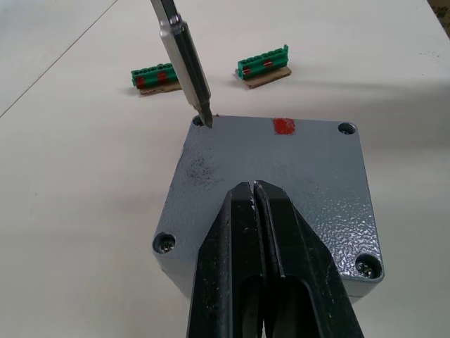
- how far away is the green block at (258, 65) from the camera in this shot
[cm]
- The camera is 23.8 centimeters from the green block at (258, 65).
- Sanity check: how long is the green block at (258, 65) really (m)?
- Probably 0.048 meters.
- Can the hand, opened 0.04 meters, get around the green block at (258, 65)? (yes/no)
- yes
